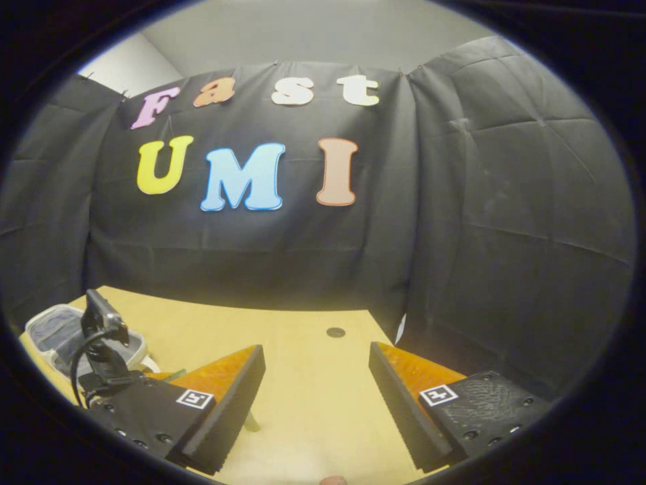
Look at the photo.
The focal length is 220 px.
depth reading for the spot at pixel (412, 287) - 31 in.
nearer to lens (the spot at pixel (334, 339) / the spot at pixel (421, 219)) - The spot at pixel (334, 339).
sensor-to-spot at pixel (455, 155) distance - 23 in.
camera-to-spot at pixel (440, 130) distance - 25 in.
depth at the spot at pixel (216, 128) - 26 in.
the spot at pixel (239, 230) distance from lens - 29 in.
